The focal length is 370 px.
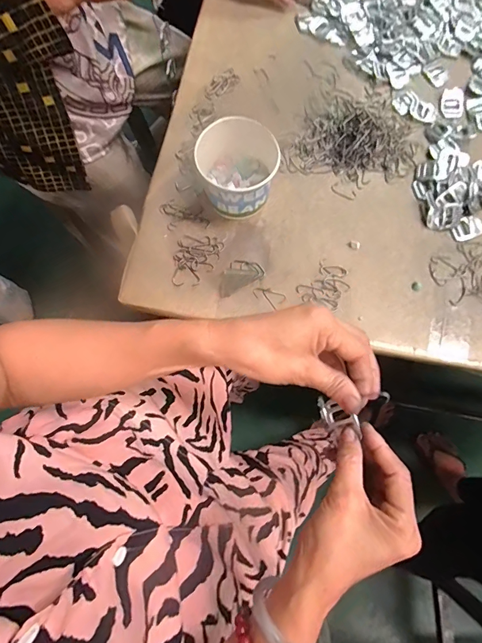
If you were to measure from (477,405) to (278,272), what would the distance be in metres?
0.933

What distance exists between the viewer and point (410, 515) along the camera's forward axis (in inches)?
10.09

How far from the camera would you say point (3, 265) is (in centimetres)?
138.8

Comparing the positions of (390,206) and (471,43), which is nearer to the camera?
(390,206)

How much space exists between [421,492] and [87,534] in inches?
36.54

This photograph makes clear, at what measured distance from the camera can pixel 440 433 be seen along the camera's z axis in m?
1.089

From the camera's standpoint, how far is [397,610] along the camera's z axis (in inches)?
39.26

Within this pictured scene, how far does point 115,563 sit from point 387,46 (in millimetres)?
691

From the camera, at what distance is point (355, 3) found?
1.779 ft

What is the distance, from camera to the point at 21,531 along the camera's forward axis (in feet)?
0.673

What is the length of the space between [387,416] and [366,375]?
946 mm

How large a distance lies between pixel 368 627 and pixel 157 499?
96.5cm

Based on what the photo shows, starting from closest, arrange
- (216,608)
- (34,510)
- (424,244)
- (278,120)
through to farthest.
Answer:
(34,510), (216,608), (424,244), (278,120)

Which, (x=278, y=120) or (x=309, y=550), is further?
(x=278, y=120)

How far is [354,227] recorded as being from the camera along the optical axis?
0.464 m

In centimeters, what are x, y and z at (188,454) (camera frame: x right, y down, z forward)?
(-6.2, 15.9, 44.4)

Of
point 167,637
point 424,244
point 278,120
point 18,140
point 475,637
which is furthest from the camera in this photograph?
point 475,637

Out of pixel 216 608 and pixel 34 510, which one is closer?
pixel 34 510

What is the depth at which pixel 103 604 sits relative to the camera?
249mm

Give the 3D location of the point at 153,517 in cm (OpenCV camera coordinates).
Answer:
(-7.3, 16.6, 31.3)

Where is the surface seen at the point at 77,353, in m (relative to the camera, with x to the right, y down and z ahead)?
(-0.132, 0.026, 0.300)

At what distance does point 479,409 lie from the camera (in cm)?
105.7

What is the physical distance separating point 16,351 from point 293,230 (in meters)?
0.330
